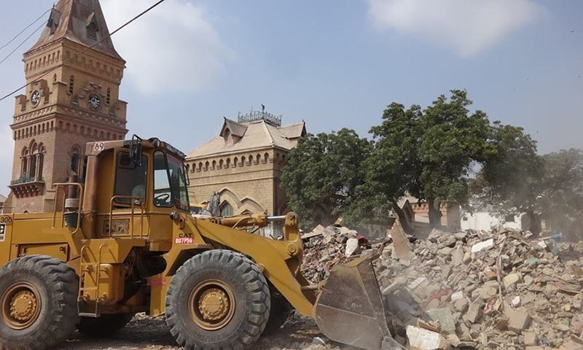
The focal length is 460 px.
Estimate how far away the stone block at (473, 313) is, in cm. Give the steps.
Edges: (479, 301), (468, 321)
True size ≈ 33.5 cm
Size in the image = √((479 - 468)² + (321 - 301)²) = 23 px
Depth = focal length × true size / size in the image = 460 × 33.5 / 23 = 670.0 cm
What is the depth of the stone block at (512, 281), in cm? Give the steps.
Edges: (503, 283), (521, 274)
True size ≈ 34.3 cm
Size in the image = √((521 - 503)² + (283 - 274)²) = 20 px
Depth = focal length × true size / size in the image = 460 × 34.3 / 20 = 788.9 cm
